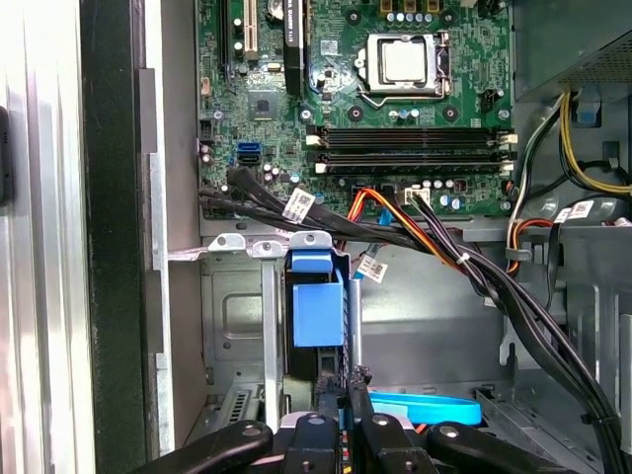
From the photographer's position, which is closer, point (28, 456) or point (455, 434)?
point (455, 434)

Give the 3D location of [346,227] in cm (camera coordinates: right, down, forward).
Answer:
(1.8, -0.8, 23.5)

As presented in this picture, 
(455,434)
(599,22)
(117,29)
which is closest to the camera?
(455,434)

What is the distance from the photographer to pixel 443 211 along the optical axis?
1.009ft

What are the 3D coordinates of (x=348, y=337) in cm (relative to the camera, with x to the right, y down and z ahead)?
(1.4, 4.2, 17.2)

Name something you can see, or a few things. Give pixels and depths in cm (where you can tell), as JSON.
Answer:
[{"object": "disk", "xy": [318, 311], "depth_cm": 16.2}, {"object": "metal drive cage", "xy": [232, 316], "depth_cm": 31.2}, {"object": "blue ribbon cable", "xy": [425, 407]}]

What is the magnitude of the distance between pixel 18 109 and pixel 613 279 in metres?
0.427

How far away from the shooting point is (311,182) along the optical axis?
0.299 metres

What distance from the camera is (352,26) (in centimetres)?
30.0

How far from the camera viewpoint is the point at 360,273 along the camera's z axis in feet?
0.871

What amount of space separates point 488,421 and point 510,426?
21mm

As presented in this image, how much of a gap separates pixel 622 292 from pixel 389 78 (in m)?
0.207

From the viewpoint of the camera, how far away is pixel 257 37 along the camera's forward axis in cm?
28.7

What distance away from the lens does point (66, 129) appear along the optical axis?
1.005 feet

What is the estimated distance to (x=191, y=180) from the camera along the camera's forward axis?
0.890 ft

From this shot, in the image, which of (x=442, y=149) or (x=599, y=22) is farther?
(x=442, y=149)

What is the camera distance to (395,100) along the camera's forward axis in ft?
0.984

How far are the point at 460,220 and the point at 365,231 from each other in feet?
0.389
